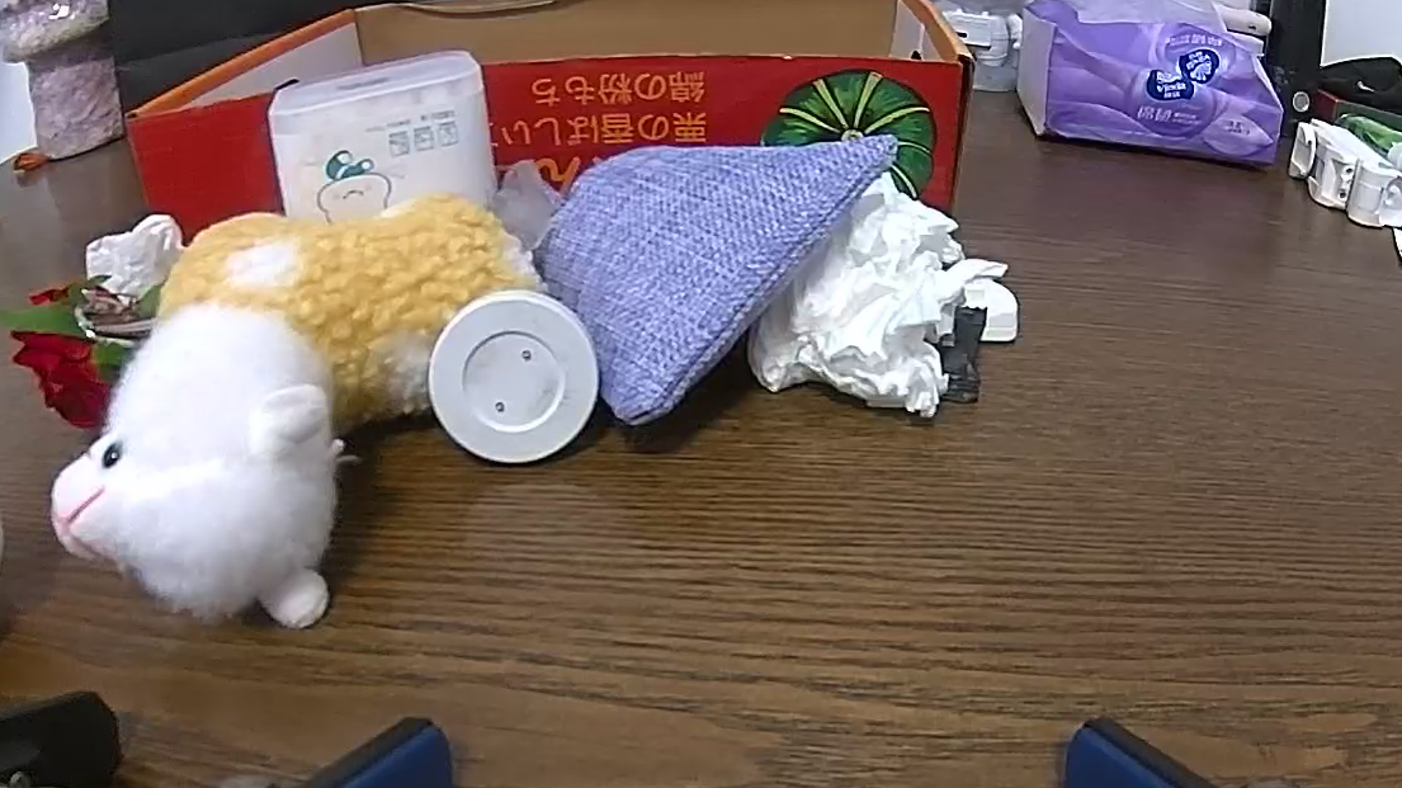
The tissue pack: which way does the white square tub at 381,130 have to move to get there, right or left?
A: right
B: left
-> A
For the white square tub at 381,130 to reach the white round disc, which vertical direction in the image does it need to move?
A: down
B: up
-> A
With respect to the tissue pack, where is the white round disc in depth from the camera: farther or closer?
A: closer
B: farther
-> A
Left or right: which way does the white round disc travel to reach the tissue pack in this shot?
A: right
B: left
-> A
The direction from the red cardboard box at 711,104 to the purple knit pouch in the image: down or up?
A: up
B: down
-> B
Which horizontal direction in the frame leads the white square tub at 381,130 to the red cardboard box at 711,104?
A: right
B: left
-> A
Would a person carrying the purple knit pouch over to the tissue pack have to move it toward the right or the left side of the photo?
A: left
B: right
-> B
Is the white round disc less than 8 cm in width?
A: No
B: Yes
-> B
